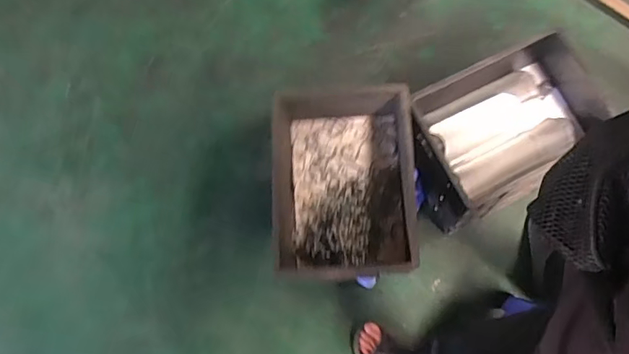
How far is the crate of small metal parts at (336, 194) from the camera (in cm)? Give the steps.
Edge pixels: (345, 89), (345, 280)
Real span ≈ 35.8 cm
Span in the image = 280 - 89 = 191 px
Focal length ≈ 510 px
Depth = focal length * real span / span in the image = 510 * 35.8 / 191 = 95.6 cm
